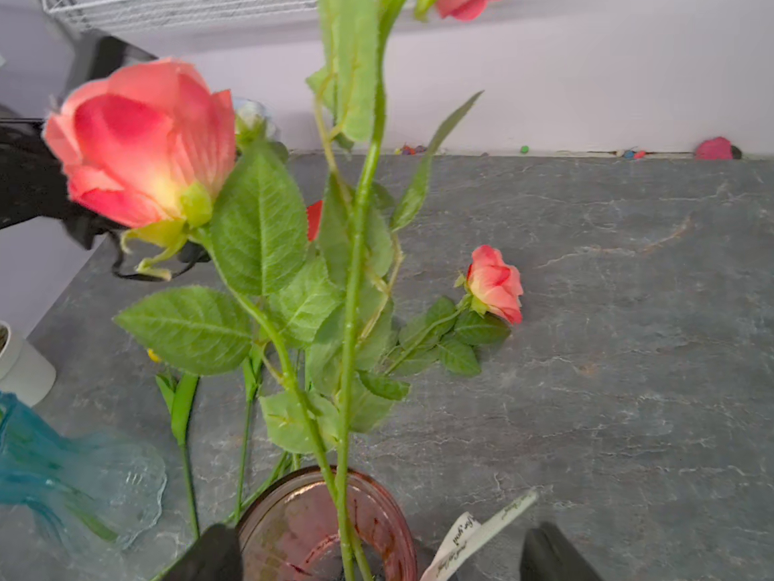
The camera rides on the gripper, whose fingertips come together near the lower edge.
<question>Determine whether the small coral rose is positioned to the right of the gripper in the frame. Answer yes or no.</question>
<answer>yes</answer>
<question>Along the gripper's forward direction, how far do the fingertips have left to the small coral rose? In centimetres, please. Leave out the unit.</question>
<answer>37.7</answer>
